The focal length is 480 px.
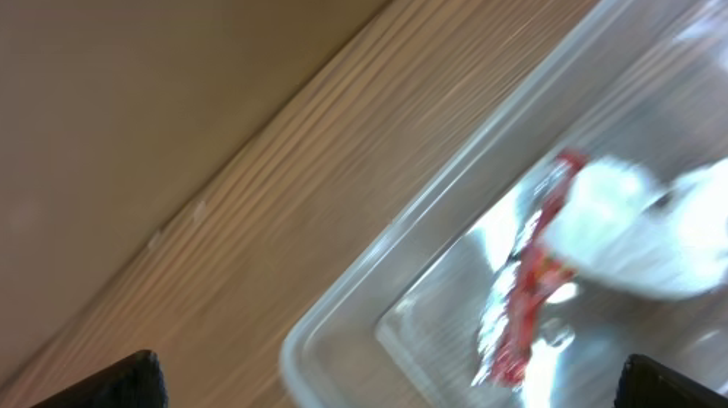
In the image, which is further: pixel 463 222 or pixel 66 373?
pixel 66 373

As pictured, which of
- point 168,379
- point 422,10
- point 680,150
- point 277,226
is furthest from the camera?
point 168,379

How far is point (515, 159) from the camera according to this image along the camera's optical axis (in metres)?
0.280

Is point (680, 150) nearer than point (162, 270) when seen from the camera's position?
Yes

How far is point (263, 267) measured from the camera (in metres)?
0.364

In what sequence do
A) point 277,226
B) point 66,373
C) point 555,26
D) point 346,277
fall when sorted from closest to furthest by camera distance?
1. point 346,277
2. point 555,26
3. point 277,226
4. point 66,373

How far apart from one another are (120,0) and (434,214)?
0.179 meters

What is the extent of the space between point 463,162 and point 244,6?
158mm

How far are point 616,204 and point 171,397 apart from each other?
0.359 meters

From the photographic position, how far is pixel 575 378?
0.890ft

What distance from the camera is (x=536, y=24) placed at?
298 millimetres

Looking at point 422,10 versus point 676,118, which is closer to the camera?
point 676,118

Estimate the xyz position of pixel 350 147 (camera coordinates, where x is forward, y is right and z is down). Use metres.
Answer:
(0.343, -0.009, -0.040)

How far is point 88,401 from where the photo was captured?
0.245ft

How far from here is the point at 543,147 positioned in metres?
0.287

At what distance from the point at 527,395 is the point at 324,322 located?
0.141 metres

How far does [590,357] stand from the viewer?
26.9 cm

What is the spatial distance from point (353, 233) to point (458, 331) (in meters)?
0.098

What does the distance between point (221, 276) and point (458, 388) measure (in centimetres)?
20.0

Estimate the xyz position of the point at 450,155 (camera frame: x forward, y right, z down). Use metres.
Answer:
(0.314, 0.058, -0.033)

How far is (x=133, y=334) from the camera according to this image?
40.9 centimetres

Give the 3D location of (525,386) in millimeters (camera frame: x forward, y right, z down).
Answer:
(282, 99, 111)

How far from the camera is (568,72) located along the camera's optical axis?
0.685 ft
